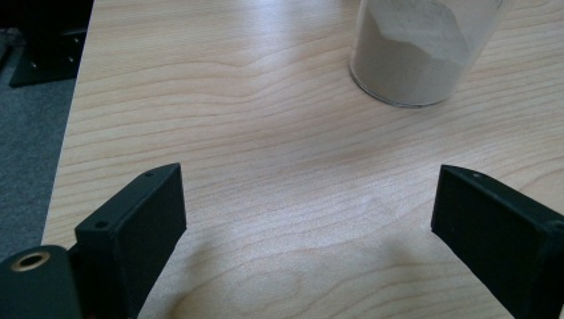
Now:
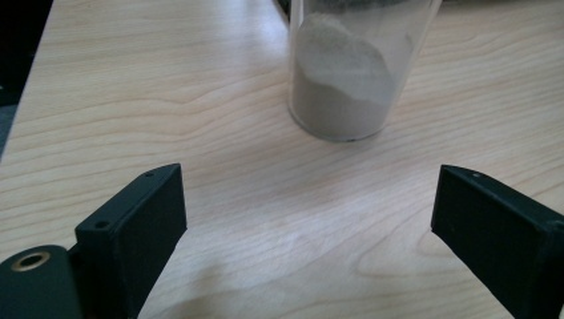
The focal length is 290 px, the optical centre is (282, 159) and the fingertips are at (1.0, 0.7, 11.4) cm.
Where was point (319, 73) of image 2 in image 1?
[392, 31]
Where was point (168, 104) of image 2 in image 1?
[225, 67]
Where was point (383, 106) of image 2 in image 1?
[455, 71]
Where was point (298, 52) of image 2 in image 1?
[371, 7]
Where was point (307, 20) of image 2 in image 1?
out of view
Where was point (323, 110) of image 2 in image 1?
[391, 73]
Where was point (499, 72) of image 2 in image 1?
out of view
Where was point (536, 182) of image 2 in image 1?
out of view
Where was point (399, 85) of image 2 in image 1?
[477, 48]
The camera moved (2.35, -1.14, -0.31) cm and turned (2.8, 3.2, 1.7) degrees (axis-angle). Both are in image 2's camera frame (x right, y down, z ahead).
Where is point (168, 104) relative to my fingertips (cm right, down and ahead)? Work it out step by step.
In image 1: (225, 67)
Lens distortion: small
Corrected for the turn = (225, 67) rotated by (-2.8, -3.2, -1.7) degrees = (206, 83)
Parallax in x = 206 - 168 = 38 px
Pixels from centre = 206 - 282 = -76 px
Depth = (focal length * move right - pixels from centre * move ahead) / parallax = (290 * 2.35 - (-76) * (-0.31)) / 38 = (681.5 - 23.56) / 38 = 657.94 / 38 = 17.3 cm
Right of the camera = (x - centre x) * depth / focal length = (168 - 282) * 17.3 / 290 = -6.8 cm
Down from the camera = (y - centre y) * depth / focal length = (104 - 159) * 17.3 / 290 = -3.3 cm
From the fingertips = (right, down, depth) - fingertips = (-6.8, -3.3, 17.3) - (1.0, 0.7, 11.4) = (-7.8, -4.0, 5.9) cm
If I closed now, would that point be between the fingertips? no
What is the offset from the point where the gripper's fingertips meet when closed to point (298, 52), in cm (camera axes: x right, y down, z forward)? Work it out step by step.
In image 1: (371, 7)
Lens distortion: small
Corrected for the turn = (371, 7) rotated by (-2.8, -3.2, -1.7) degrees = (348, 24)
Parallax in x = 348 - 298 = 50 px
Pixels from centre = 348 - 282 = 66 px
Depth = (focal length * move right - pixels from centre * move ahead) / parallax = (290 * 2.35 - 66 * (-0.31)) / 50 = (681.5 - (-20.46)) / 50 = 701.96 / 50 = 14.0 cm
Right of the camera = (x - centre x) * depth / focal length = (298 - 282) * 14.0 / 290 = 0.8 cm
Down from the camera = (y - centre y) * depth / focal length = (52 - 159) * 14.0 / 290 = -5.2 cm
From the fingertips = (right, down, depth) - fingertips = (0.8, -5.2, 14.0) - (1.0, 0.7, 11.4) = (-0.2, -5.9, 2.6) cm
If I closed now, would that point be between the fingertips? no
